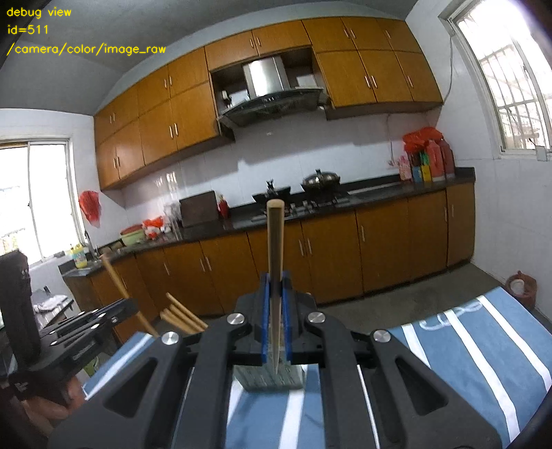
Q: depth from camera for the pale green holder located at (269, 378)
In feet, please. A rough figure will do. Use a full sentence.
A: The z-distance from the camera to the pale green holder located at (269, 378) is 1ft.
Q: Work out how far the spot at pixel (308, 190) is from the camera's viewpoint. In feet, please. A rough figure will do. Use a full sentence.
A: The spot at pixel (308, 190) is at a depth of 5ft.
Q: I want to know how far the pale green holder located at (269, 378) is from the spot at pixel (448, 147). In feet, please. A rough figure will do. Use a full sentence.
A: The pale green holder located at (269, 378) and the spot at pixel (448, 147) sit about 7ft from each other.
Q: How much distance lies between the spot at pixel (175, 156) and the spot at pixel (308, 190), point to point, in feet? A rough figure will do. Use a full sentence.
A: The Euclidean distance from the spot at pixel (175, 156) to the spot at pixel (308, 190) measures 4ft.
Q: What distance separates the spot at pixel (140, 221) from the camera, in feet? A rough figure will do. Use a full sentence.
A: Measured from the camera, the spot at pixel (140, 221) is 7ft away.
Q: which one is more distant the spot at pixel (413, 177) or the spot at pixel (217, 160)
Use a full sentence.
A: Comparing how far the spot at pixel (413, 177) and the spot at pixel (217, 160) are from the camera, the farther is the spot at pixel (217, 160).
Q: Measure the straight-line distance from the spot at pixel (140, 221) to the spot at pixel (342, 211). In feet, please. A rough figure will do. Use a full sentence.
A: In the real scene, the spot at pixel (140, 221) and the spot at pixel (342, 211) are separated by 8ft, point to point.
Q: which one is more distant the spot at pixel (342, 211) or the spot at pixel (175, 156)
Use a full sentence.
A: Between the spot at pixel (175, 156) and the spot at pixel (342, 211), the one that lies farther from the camera is the spot at pixel (175, 156).
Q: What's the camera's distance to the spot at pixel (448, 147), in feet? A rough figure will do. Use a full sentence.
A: The range from the camera to the spot at pixel (448, 147) is 4ft.
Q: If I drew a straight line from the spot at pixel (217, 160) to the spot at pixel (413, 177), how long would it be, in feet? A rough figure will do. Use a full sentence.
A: The spot at pixel (217, 160) and the spot at pixel (413, 177) sit about 6ft from each other.
